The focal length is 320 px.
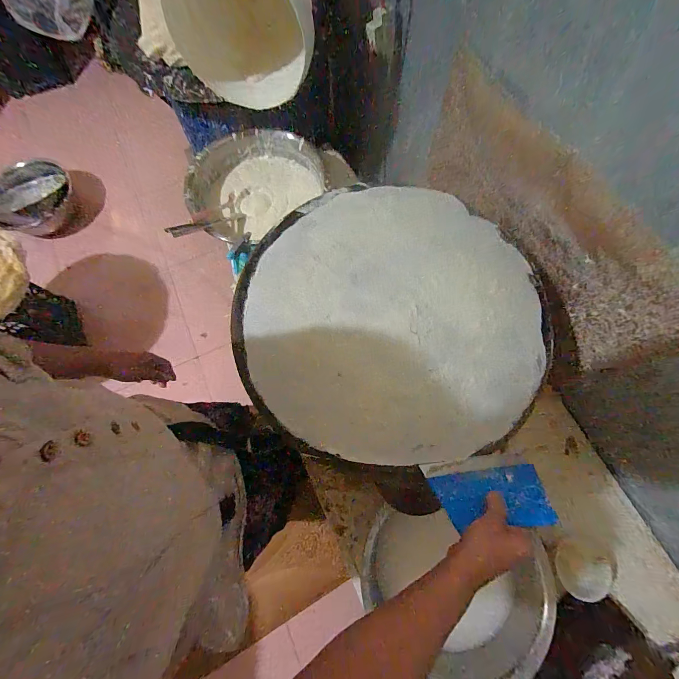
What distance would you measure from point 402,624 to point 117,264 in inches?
63.20

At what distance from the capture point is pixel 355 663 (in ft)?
0.97

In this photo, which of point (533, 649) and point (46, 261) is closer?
point (533, 649)

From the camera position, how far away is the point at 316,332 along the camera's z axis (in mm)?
531

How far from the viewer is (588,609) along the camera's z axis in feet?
2.04

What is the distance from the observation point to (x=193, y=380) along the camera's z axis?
1298 mm

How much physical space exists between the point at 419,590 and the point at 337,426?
219 mm

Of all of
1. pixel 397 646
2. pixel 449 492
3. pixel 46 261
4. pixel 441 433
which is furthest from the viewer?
pixel 46 261

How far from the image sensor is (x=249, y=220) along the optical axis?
2.811ft

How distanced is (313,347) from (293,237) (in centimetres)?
20.9

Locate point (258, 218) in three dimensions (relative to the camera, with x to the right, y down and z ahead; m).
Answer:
(-0.219, -0.329, 0.856)

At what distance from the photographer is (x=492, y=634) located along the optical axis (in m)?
0.55

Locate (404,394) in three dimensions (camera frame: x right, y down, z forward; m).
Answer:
(0.104, 0.088, 0.502)

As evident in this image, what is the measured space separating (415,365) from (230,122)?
785 mm

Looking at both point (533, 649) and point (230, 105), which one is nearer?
point (533, 649)

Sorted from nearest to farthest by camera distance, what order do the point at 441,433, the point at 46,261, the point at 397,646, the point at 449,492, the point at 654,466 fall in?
the point at 397,646
the point at 449,492
the point at 441,433
the point at 654,466
the point at 46,261

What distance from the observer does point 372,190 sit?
0.59 meters

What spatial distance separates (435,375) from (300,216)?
0.37 m

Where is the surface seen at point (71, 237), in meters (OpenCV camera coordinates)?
(-1.120, -0.427, 1.320)

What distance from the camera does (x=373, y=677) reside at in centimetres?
28.8

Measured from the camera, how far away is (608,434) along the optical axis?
61.6cm

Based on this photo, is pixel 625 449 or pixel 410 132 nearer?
pixel 625 449

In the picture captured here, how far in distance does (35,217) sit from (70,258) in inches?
7.42
